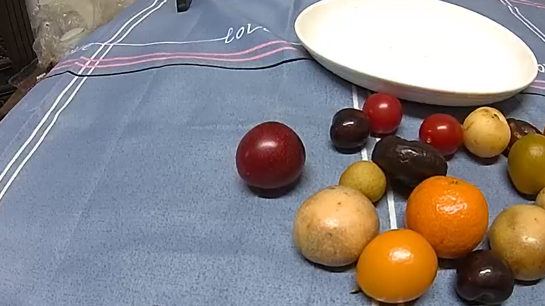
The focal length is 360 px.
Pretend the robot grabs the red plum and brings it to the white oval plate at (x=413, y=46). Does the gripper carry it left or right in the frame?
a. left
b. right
b
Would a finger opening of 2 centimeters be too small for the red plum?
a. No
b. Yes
b
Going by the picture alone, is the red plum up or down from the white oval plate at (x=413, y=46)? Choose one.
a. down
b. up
a
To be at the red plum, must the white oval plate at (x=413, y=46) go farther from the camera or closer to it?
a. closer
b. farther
a
